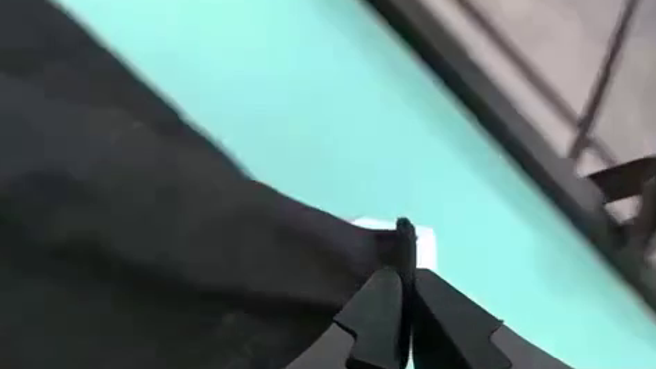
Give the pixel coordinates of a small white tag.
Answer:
[422,247]

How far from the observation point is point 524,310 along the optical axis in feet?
0.826

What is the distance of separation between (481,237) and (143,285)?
0.182 meters

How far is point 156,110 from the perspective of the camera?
0.191 meters

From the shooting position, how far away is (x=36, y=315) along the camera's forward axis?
14.9 cm

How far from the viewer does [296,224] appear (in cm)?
18.4

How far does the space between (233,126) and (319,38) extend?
0.079m

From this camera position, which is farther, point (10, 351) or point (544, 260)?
point (544, 260)

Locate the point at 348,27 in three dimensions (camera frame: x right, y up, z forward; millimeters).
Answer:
(13, 92, 268)

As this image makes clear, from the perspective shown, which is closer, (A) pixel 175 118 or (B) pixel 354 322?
(B) pixel 354 322

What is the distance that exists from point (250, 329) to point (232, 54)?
132 mm

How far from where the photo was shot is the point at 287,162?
219 millimetres

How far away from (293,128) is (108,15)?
91 millimetres

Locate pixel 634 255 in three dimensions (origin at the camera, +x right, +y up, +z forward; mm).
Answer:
(220, -51, 305)

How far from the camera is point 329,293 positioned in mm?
183

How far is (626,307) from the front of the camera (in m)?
0.294

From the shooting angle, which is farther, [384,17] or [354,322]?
[384,17]

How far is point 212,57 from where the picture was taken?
0.726 feet
